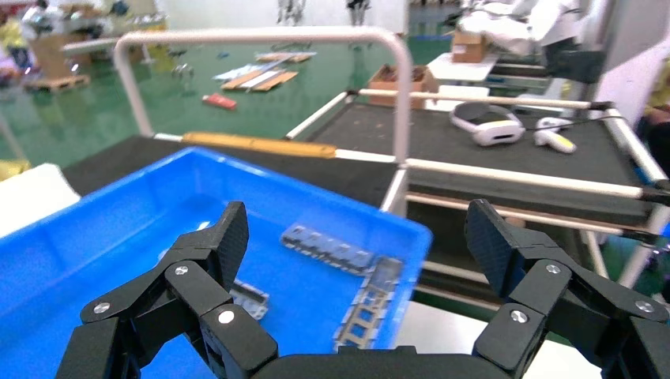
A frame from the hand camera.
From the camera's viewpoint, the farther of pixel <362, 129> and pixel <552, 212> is pixel <362, 129>.
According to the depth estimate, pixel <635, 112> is 1.48 metres from the camera.
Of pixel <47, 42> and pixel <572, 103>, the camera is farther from pixel <47, 42>.
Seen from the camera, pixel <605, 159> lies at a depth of 1.04 metres.
